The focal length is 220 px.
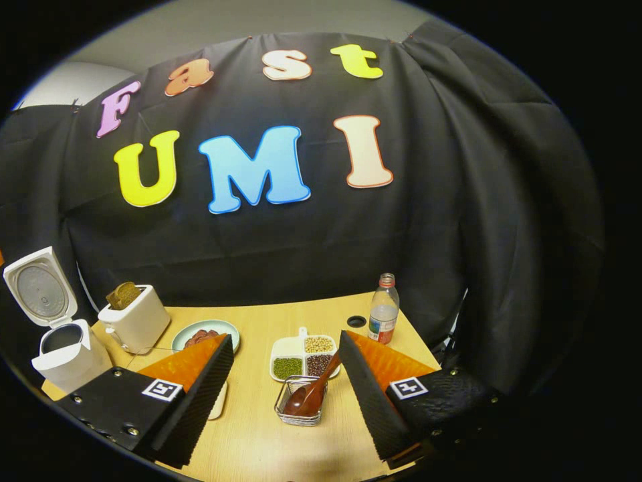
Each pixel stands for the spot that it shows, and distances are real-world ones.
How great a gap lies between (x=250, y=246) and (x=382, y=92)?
0.84 meters

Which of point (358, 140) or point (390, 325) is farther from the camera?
point (358, 140)

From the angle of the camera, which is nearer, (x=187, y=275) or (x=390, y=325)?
(x=390, y=325)

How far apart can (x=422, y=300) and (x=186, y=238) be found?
2.985ft

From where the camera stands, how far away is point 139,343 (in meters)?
0.35

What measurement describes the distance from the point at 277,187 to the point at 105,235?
769 millimetres

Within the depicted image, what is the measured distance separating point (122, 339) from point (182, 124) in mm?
814

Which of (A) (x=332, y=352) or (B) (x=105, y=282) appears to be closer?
(A) (x=332, y=352)

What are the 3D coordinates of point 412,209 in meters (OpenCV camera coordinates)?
(0.333, -0.126, 0.722)

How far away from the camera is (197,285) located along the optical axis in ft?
2.24

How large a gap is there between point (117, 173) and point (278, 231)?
72.3 centimetres

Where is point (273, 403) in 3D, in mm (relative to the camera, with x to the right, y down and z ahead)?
(-73, 351, 291)

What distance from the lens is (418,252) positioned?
2.392ft

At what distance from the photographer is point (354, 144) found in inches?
26.00

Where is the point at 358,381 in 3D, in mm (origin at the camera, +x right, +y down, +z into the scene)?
(25, 89, 96)

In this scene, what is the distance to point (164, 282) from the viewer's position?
0.66 m

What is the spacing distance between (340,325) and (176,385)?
531mm

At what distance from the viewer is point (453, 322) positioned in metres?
0.72

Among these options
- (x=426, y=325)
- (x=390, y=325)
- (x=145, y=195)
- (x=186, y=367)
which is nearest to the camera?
(x=186, y=367)

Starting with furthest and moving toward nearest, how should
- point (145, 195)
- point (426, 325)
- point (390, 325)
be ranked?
point (426, 325), point (145, 195), point (390, 325)

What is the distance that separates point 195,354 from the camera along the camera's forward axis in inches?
3.72

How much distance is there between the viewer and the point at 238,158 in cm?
61.3

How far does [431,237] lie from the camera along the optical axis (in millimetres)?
705
